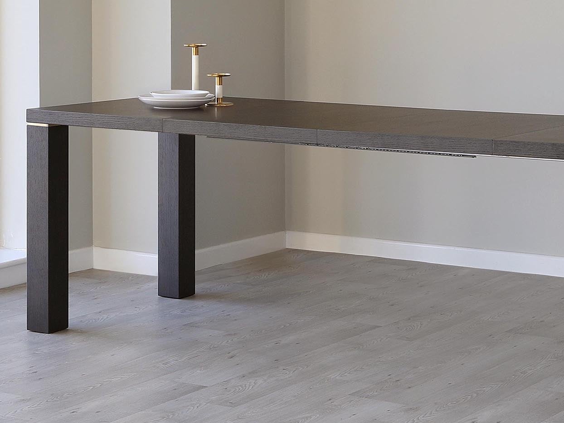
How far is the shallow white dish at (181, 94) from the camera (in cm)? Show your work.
Opposite edges: (149, 92), (213, 95)
Actual span ≈ 21.6 cm
Span in the image = sqrt((213 - 149)^2 + (95 - 92)^2) = 64 px
Focal length ≈ 1170 px
Depth = focal length * actual span / span in the image = 1170 * 21.6 / 64 = 394.9 cm
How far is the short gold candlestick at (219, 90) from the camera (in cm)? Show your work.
Opposite edges: (219, 72), (221, 106)
Actual span ≈ 12.0 cm
Span in the image = sqrt((221 - 219)^2 + (106 - 72)^2) = 34 px
Depth = focal length * actual span / span in the image = 1170 * 12.0 / 34 = 412.9 cm
